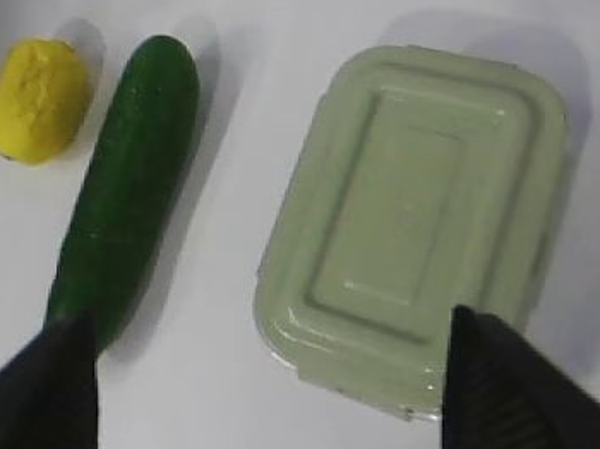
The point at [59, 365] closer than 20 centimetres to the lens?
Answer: yes
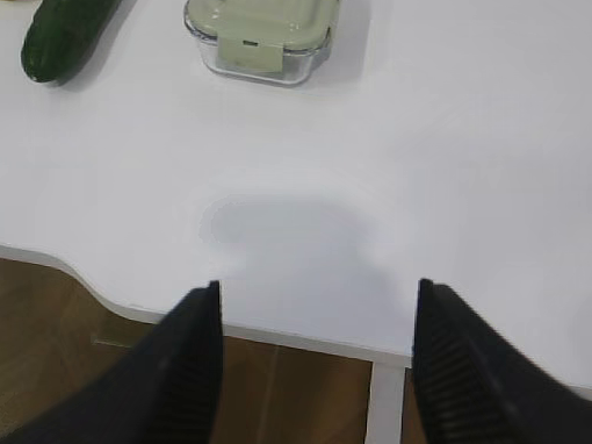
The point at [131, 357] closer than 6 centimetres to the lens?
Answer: no
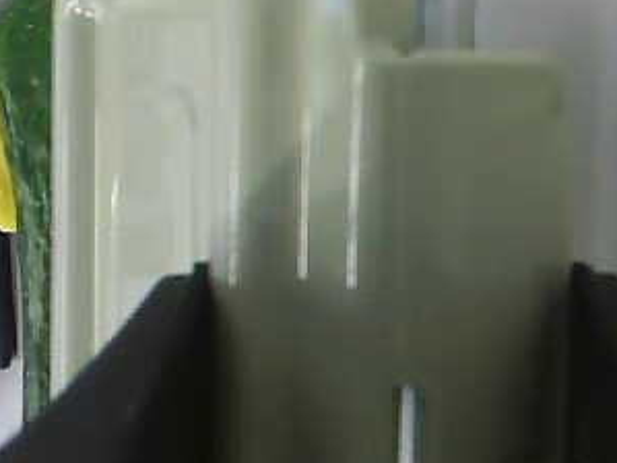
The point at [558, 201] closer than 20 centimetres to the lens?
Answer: yes
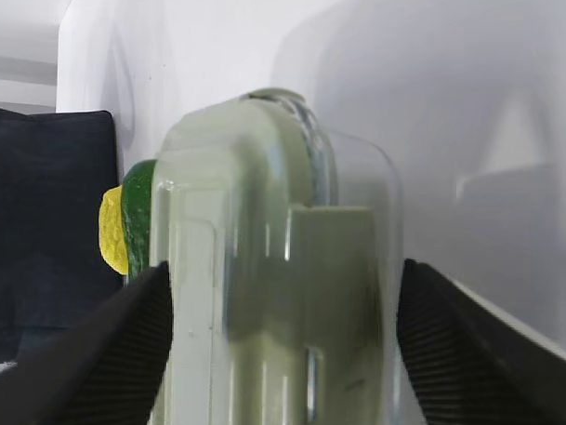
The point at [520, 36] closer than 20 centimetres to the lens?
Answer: yes
